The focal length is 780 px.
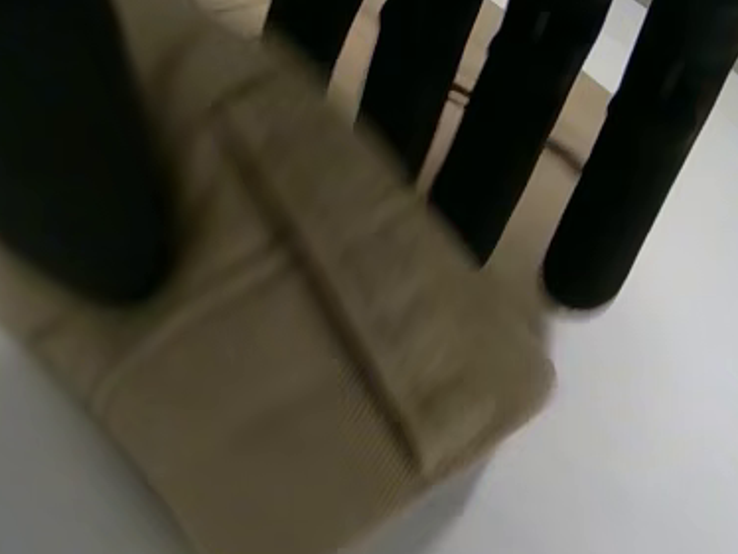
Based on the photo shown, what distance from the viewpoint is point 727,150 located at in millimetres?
409

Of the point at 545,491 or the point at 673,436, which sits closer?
the point at 545,491

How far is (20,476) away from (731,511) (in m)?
0.157

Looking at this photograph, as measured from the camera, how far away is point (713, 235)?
30.8cm

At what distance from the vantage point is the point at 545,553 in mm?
146

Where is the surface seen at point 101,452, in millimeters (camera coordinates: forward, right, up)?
(117, -41, -27)

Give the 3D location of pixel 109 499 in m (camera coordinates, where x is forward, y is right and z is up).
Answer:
(0.114, -0.039, -0.034)

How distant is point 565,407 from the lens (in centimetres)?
18.2

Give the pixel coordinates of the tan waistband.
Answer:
(281, 367)

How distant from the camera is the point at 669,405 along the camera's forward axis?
20.4 cm

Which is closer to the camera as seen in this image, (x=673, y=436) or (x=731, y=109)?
(x=673, y=436)

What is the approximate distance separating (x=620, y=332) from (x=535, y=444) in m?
0.066

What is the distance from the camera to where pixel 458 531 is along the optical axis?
140mm

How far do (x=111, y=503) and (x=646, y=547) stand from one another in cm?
10.9

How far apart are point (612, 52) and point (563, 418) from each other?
322 mm

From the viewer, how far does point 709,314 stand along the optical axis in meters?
0.254

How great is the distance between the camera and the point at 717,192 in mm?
349
